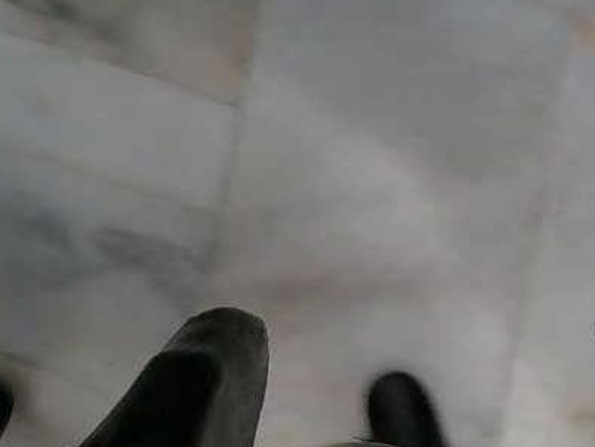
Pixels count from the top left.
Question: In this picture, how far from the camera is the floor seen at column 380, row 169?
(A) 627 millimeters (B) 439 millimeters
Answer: (A) 627 millimeters

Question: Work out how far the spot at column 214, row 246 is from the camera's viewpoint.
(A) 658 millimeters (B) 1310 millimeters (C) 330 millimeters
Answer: (A) 658 millimeters

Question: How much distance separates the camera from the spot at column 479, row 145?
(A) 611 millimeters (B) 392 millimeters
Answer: (A) 611 millimeters

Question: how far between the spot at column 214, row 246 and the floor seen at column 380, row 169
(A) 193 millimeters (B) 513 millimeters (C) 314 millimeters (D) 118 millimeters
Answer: (A) 193 millimeters

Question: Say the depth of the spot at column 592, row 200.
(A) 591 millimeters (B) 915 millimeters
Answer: (A) 591 millimeters

